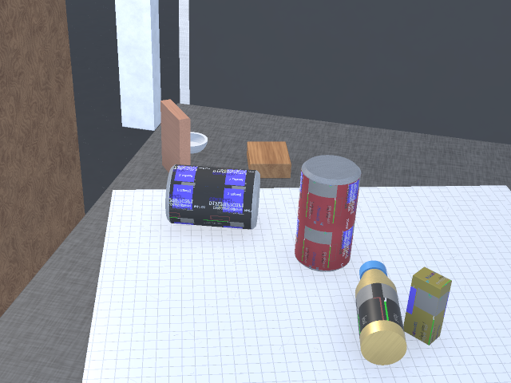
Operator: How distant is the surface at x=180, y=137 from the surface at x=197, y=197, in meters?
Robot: 0.128
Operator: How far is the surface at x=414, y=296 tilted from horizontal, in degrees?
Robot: 90
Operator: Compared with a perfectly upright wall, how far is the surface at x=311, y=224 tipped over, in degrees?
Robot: 0
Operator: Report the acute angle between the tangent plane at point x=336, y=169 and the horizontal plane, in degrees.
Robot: 0
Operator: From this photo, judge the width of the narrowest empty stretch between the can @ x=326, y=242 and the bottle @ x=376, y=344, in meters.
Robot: 0.032
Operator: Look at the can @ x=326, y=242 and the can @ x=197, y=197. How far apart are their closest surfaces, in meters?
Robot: 0.054
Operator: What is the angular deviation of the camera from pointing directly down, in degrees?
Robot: 60
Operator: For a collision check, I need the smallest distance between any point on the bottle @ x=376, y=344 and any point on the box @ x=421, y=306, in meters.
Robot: 0.005
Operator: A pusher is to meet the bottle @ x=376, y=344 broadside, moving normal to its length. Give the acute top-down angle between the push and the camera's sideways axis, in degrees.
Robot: 2
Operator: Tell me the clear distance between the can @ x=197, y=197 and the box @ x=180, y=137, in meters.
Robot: 0.050
